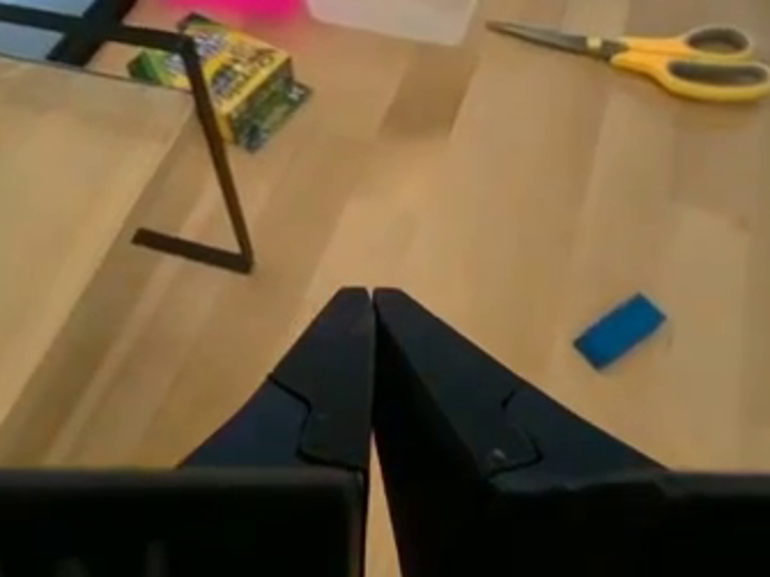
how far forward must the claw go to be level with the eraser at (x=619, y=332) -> 26.1 centimetres.
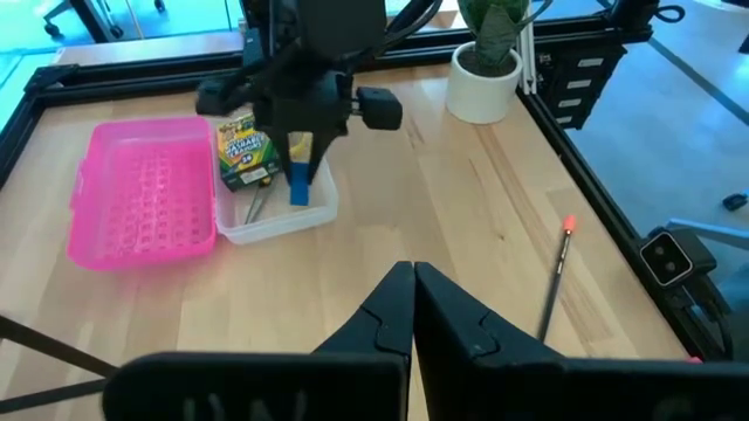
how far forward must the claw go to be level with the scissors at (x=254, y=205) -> 33.4 centimetres.
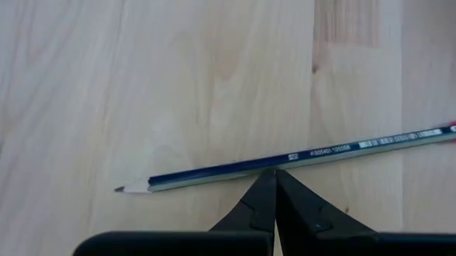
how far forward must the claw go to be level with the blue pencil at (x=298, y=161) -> 0.7 centimetres.
